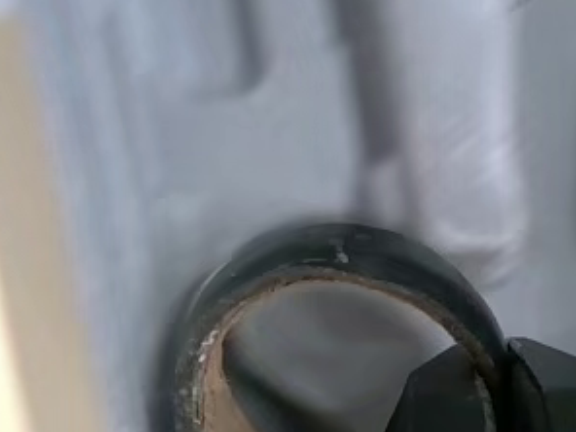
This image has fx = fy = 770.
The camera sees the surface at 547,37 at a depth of 4.0 inches.
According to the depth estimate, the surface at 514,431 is 3.2 inches from the camera.
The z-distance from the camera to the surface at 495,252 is 3.9 inches.
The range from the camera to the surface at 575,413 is 2.8 inches.
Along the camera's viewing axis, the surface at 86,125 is 3.6 inches out.
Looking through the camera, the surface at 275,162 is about 3.9 inches away.
